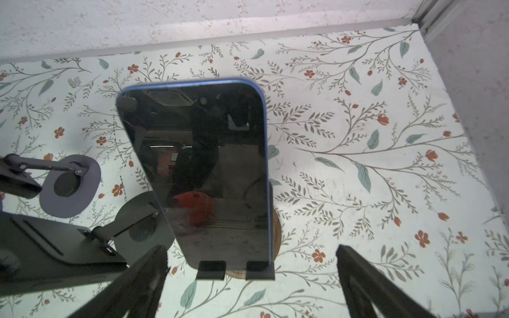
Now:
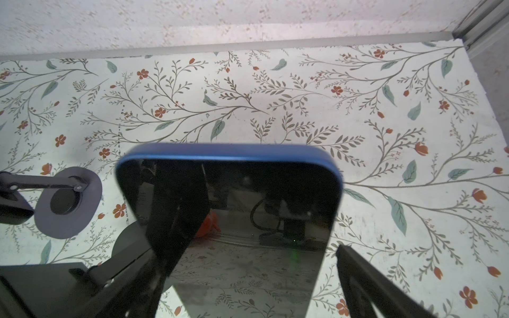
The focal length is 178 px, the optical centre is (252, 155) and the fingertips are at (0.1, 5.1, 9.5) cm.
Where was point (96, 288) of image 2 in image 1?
[103, 242]
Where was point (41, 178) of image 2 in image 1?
[45, 162]
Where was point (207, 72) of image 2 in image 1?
[193, 64]
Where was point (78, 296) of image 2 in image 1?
[88, 246]
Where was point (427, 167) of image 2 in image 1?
[388, 134]
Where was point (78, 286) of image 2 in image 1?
[87, 240]
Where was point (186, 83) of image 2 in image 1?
[173, 75]
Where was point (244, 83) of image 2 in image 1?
[226, 72]
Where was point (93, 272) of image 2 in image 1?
[98, 230]
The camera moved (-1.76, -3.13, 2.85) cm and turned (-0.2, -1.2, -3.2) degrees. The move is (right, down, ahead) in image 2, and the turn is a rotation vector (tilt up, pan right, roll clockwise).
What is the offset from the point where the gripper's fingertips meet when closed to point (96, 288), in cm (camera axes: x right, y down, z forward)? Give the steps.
In image 1: (103, 242)
Lens distortion: small
With the camera's turn undone = (103, 242) rotated by (0.2, 1.2, 3.2) degrees = (105, 232)
Parallax in y = 232 - 288 = -56 px
Pixels from centre = 232 - 155 = 77 px
Depth = (focal length × move down - pixels from centre × move ahead) / parallax = (178 × (-3.13) - 77 × 2.85) / (-56) = (-557.14 - 219.45) / (-56) = -776.59 / (-56) = 13.9 cm
Right of the camera ≈ -12.2 cm
Down from the camera ≈ 9.7 cm
From the fingertips = (right, down, depth) - fingertips = (-12.2, 9.7, 13.9) - (0.1, 5.1, 9.5) = (-12.3, 4.6, 4.4) cm
Between the fingers? no
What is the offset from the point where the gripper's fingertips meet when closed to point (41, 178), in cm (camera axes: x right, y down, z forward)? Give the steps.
In image 1: (45, 162)
Lens distortion: small
With the camera's turn undone = (45, 162) rotated by (0.2, 1.2, 3.2) degrees = (54, 150)
Parallax in y = 150 - 178 = -28 px
Pixels from centre = 150 - 155 = -5 px
Depth = (focal length × move down - pixels from centre × move ahead) / parallax = (178 × (-3.13) - (-5) × 2.85) / (-28) = (-557.14 - (-14.25)) / (-28) = -542.89 / (-28) = 19.4 cm
Right of the camera = (x - centre x) × depth / focal length = (41 - 252) × 19.4 / 178 = -23.0 cm
Down from the camera = (y - centre y) × depth / focal length = (178 - 155) × 19.4 / 178 = 2.5 cm
From the fingertips = (right, down, depth) - fingertips = (-23.0, 2.5, 19.4) - (0.1, 5.1, 9.5) = (-23.1, -2.6, 9.9) cm
Between the fingers? no
